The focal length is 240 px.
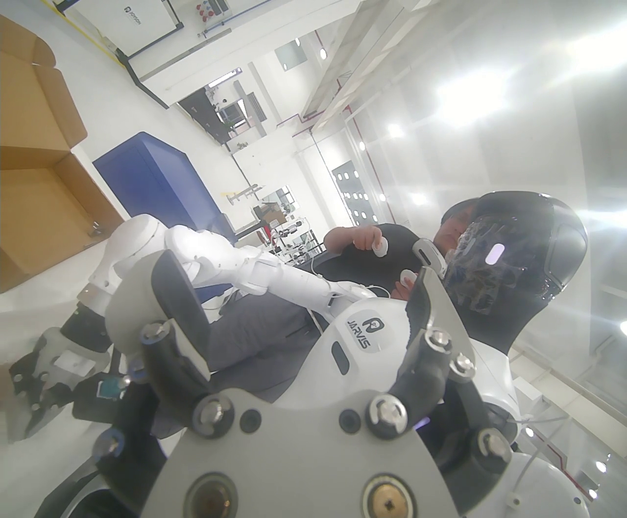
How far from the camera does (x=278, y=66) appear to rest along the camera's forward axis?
18.562ft

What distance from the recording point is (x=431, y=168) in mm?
4864

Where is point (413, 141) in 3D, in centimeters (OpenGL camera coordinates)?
(234.7, 253.2, -493.3)

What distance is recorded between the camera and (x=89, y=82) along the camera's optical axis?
7.630 feet

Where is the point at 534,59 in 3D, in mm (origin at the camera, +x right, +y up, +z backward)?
(2904, 2524, -2580)

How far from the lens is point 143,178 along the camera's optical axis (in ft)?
2.599

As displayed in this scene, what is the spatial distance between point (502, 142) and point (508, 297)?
4.600 metres

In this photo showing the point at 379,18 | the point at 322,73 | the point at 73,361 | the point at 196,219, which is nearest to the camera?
the point at 73,361

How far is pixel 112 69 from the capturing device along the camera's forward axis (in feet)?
9.869

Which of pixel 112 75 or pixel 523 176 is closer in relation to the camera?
pixel 112 75

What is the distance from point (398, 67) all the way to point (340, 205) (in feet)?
11.169

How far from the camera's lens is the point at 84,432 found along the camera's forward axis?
0.331 metres

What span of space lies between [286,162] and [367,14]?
3.455m

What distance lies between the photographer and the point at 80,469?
0.980 feet

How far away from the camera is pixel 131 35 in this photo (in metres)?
2.985

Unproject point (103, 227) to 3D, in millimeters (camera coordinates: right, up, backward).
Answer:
(-517, 81, -580)

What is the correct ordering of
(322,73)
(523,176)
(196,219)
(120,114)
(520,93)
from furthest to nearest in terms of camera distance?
(322,73), (523,176), (520,93), (120,114), (196,219)

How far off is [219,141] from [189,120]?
79.4 cm

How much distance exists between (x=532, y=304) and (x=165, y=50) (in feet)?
16.399

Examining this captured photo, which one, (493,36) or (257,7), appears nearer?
(493,36)

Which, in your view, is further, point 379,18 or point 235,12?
point 379,18

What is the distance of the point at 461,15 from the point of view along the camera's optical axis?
3.001m

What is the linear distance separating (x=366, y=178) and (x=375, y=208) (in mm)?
875
